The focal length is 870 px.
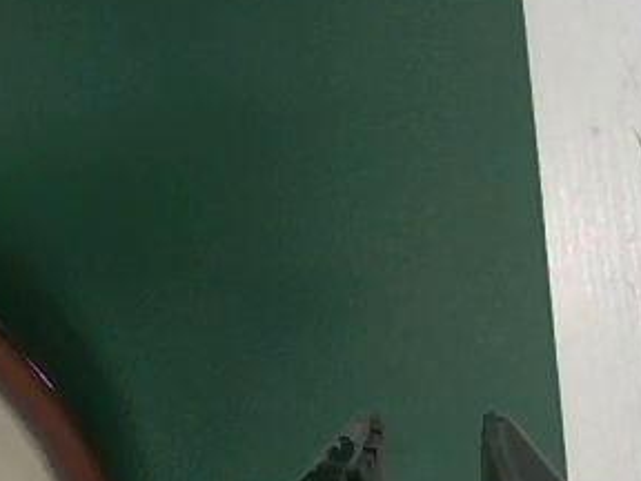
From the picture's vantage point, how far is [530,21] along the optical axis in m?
0.238

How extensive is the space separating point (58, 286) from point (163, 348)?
3.0 cm

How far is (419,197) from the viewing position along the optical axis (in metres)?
0.237

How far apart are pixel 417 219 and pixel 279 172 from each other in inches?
1.53

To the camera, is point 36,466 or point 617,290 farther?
point 617,290

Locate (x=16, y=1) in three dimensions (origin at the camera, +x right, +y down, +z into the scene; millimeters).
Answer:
(-71, -56, 223)

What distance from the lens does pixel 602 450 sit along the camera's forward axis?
9.85 inches

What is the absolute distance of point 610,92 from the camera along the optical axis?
24.2 cm

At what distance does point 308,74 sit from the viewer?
0.232m

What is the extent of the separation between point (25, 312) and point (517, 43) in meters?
0.146

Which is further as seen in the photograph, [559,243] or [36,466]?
[559,243]

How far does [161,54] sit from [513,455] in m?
0.148

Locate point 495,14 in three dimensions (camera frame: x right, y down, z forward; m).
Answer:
(0.047, -0.061, 0.236)

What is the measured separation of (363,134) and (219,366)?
7.2 centimetres

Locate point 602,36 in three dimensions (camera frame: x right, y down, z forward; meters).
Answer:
(0.079, -0.057, 0.240)

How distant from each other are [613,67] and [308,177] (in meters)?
0.091

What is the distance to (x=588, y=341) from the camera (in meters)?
0.247

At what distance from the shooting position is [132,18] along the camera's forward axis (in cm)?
22.6

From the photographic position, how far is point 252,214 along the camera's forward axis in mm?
232

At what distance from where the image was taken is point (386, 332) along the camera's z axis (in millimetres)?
238
